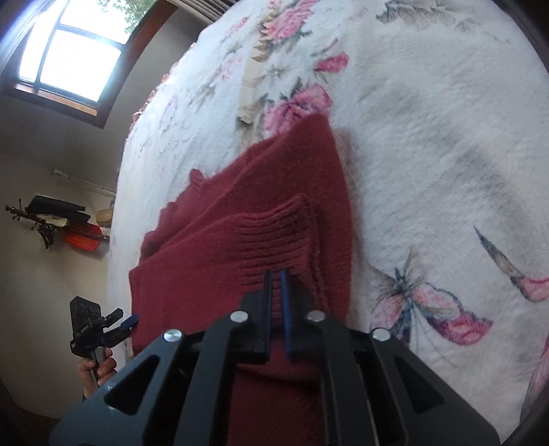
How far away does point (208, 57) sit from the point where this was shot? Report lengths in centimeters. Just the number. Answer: 48.2
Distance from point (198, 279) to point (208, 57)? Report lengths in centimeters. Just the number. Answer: 66.9
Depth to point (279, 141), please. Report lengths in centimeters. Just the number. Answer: 14.1
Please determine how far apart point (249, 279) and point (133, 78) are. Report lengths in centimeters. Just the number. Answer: 203.6
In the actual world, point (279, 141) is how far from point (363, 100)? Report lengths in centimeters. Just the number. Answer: 6.7
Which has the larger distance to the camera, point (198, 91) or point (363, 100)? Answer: point (198, 91)
